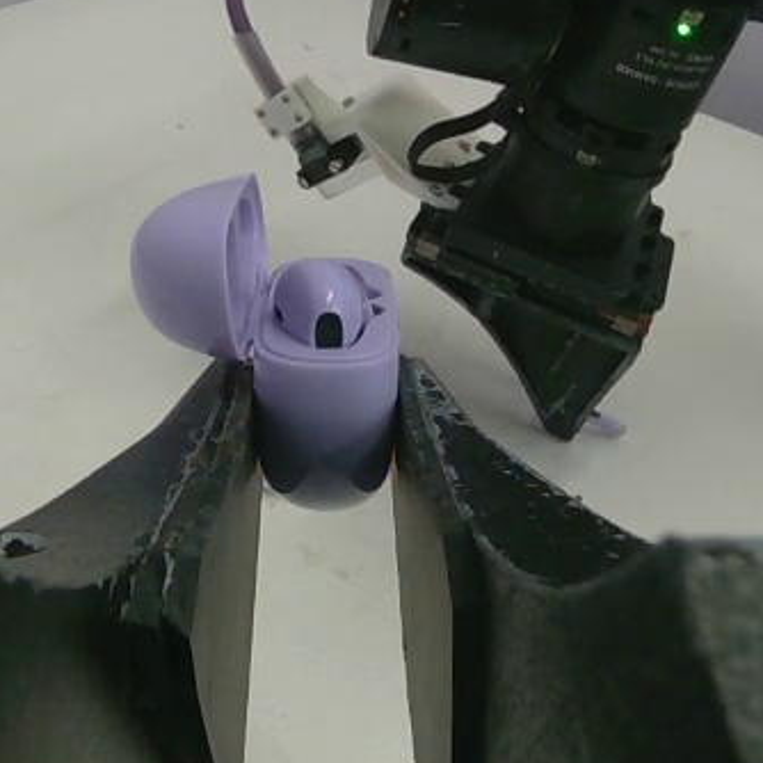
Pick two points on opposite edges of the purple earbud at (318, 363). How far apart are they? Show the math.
Actual span ≈ 4.7 cm
Endpoints: (192, 192), (390, 460)
Apparent span = √((390 − 192)² + (460 − 192)²) = 333 px
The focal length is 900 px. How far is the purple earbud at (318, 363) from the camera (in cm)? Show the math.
Distance = focal length × actual span / apparent span = 900 × 4.7 / 333 = 12.7 cm
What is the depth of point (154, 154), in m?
0.56
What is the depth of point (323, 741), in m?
0.28
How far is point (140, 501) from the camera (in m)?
0.09
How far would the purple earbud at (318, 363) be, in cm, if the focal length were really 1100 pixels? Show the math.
Distance = focal length × actual span / apparent span = 1100 × 4.7 / 333 = 15.5 cm
